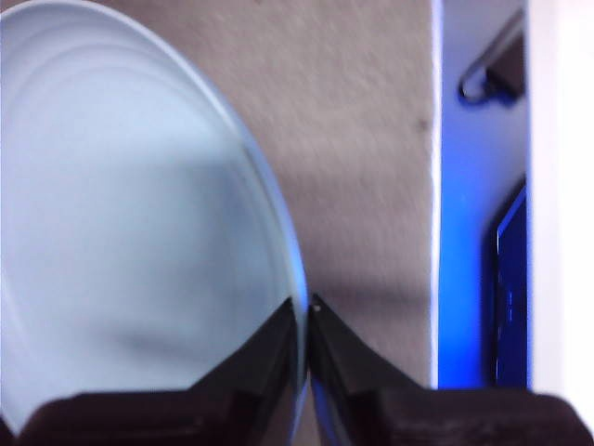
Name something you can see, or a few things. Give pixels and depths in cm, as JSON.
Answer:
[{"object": "blue plate", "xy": [122, 233], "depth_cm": 17.2}]

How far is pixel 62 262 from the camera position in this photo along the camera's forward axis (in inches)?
7.28

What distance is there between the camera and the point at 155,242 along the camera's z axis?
166 mm

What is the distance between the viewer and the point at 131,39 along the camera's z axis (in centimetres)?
13.8

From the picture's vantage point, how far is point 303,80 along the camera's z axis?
0.298 meters

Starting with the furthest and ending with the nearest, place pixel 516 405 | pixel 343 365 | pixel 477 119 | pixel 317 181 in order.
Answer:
pixel 477 119 → pixel 317 181 → pixel 343 365 → pixel 516 405

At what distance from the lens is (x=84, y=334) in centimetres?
18.7

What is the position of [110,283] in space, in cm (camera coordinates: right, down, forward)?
(-8.2, 2.6, 18.0)

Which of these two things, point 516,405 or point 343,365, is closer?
point 516,405

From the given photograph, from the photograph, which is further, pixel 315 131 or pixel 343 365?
pixel 315 131

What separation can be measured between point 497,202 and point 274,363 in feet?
3.021

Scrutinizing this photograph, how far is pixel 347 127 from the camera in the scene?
282mm

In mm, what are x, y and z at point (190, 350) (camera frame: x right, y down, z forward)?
(-45, 51, 169)

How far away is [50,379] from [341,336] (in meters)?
0.160

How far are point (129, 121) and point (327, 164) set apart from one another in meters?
0.153

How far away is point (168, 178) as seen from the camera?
0.155 metres

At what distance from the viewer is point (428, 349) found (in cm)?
24.8
